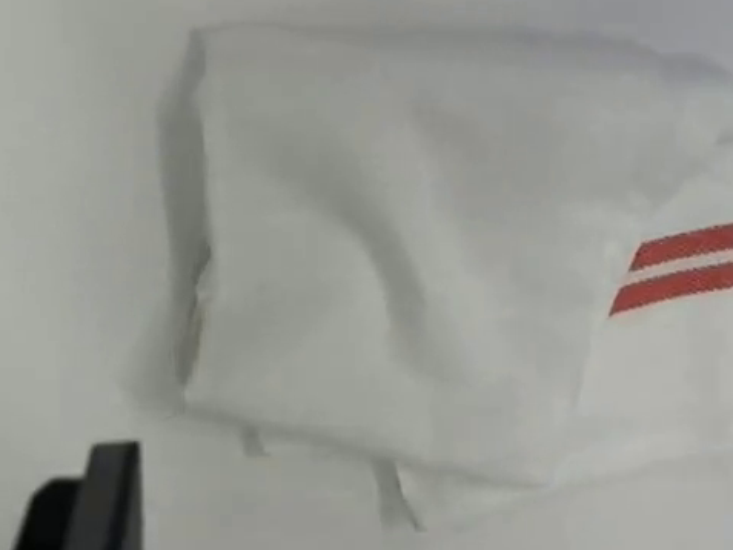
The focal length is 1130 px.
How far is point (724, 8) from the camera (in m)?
0.38
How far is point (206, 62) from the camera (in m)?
0.39
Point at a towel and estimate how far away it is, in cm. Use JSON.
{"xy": [447, 168], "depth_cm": 39.0}
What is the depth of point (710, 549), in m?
0.46
